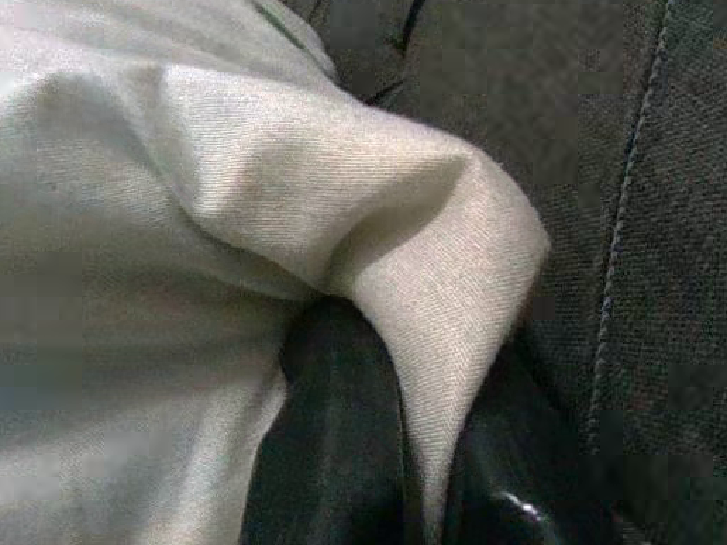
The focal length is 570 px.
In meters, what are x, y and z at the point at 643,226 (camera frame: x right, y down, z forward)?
(0.040, -0.007, 0.082)

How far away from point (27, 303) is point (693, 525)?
86mm

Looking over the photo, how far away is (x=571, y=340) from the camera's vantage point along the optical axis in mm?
88

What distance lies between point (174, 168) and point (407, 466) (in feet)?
0.145

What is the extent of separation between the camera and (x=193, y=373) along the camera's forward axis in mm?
83

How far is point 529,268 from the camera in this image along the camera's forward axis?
0.064 m

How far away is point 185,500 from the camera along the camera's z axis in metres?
0.075

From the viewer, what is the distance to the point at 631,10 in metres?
0.093

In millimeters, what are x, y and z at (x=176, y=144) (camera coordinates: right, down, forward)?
(-22, -15, 68)

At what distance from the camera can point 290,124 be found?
2.59 inches

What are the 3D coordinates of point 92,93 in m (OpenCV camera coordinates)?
(-0.031, -0.021, 0.066)

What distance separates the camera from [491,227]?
6.3cm

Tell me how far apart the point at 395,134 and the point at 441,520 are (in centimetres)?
4.3

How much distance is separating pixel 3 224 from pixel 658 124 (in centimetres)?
8.6

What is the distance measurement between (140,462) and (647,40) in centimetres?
9.6

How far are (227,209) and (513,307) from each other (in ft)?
0.113

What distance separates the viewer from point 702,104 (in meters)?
0.080

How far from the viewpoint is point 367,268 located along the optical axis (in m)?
0.071
